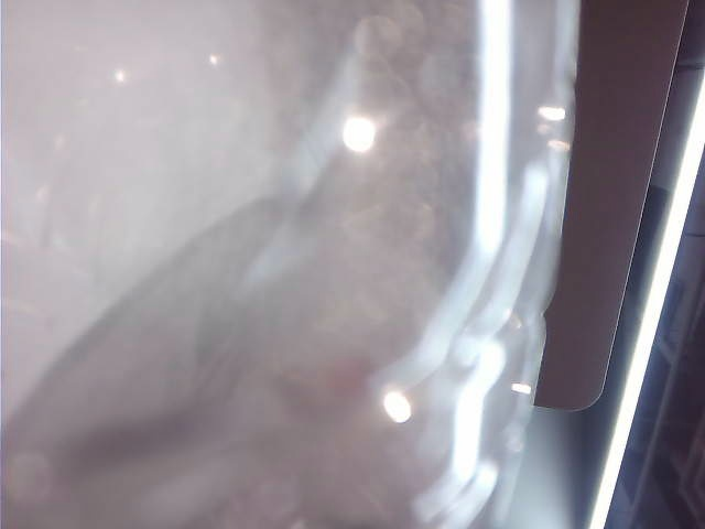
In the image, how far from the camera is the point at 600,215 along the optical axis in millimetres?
482

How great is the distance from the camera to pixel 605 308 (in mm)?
525

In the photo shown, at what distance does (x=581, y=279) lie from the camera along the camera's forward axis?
0.510 m
